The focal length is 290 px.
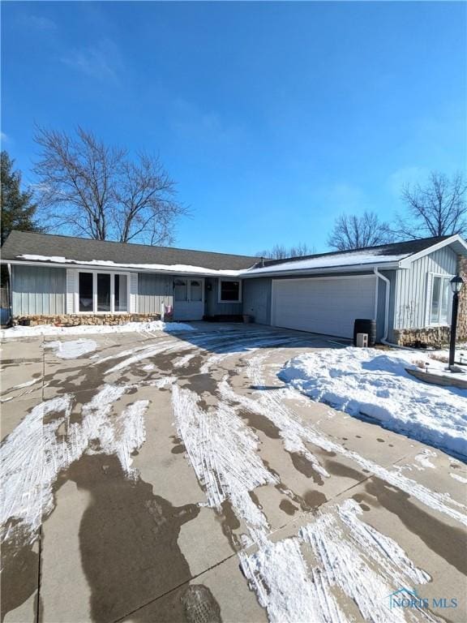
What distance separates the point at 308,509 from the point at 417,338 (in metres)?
8.76

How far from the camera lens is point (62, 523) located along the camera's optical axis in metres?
1.93

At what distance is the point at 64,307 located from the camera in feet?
36.2

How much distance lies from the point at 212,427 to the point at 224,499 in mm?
1162

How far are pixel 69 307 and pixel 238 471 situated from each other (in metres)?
10.8

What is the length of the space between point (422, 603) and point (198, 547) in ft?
4.02

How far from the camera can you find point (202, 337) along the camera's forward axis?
31.4 feet

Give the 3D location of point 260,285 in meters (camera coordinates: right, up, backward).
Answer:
(1.34, 1.30, -14.06)

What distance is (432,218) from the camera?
82.5 feet

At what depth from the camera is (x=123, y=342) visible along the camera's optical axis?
27.8 feet

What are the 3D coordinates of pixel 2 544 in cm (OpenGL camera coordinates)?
(-142, -143, -176)

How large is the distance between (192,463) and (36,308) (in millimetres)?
10668

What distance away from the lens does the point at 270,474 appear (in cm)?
251

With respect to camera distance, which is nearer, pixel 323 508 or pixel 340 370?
pixel 323 508

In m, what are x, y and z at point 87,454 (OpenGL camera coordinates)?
(-1.40, -1.37, -2.74)

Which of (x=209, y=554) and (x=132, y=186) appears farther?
(x=132, y=186)

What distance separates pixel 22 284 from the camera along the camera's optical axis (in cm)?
1038

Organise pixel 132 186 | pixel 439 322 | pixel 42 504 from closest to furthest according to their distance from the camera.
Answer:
pixel 42 504, pixel 439 322, pixel 132 186

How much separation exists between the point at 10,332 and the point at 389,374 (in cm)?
1080

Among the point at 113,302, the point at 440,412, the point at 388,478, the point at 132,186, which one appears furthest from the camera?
the point at 132,186

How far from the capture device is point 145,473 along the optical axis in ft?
8.17

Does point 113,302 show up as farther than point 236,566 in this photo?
Yes

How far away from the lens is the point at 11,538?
180cm
